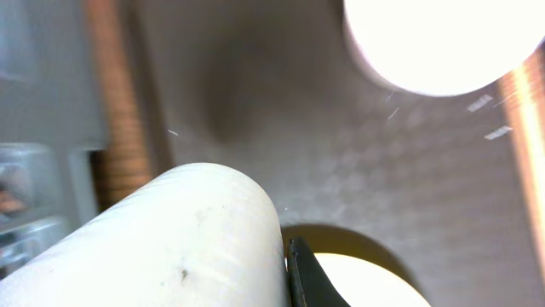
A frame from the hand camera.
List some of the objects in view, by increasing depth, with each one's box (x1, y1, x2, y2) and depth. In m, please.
- white bowl: [345, 0, 545, 96]; 0.161 m
- white bowl: [315, 253, 430, 307]; 0.196 m

